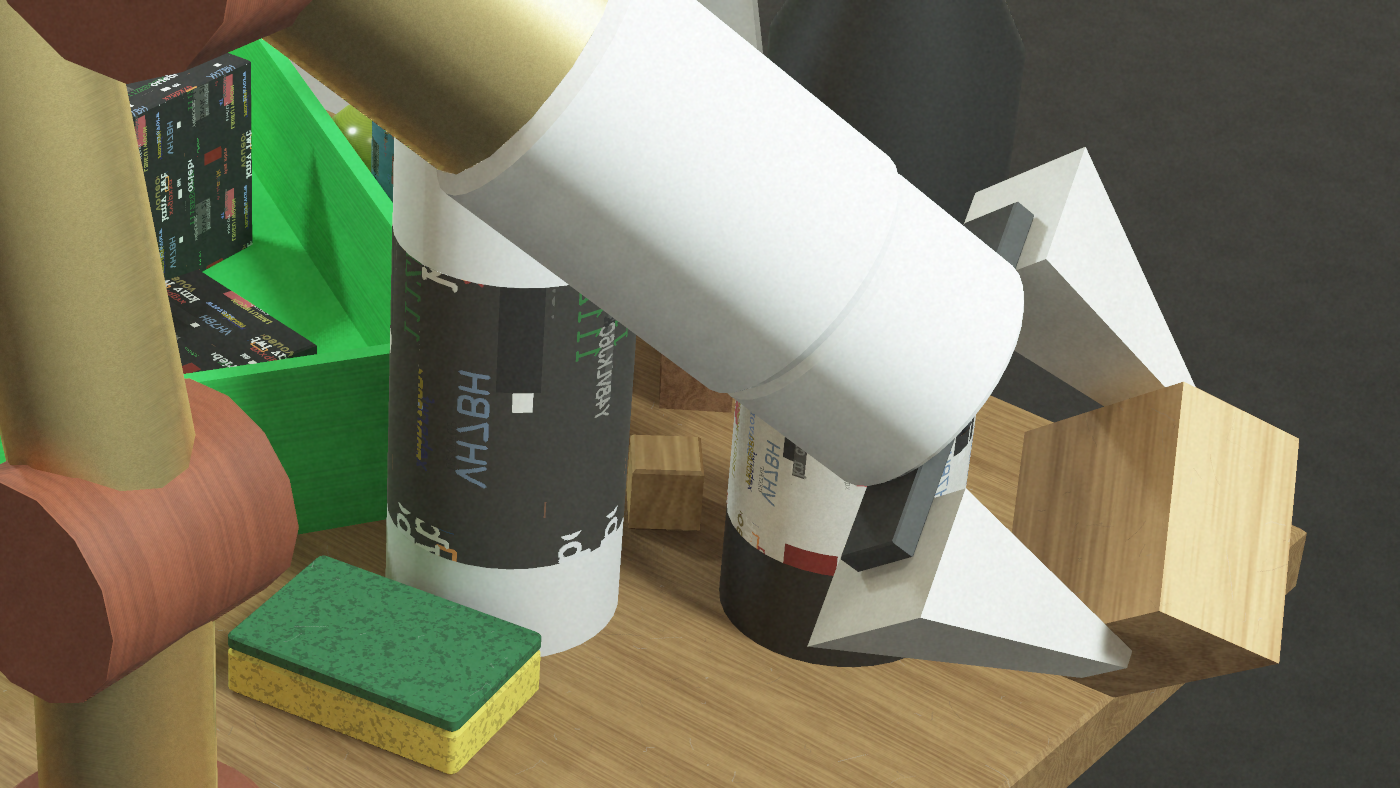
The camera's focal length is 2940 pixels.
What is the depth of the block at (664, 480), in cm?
117.0
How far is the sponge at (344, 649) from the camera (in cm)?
104.9
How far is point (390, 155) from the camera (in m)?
1.262
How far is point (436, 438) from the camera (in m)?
1.034
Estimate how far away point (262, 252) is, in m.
1.322
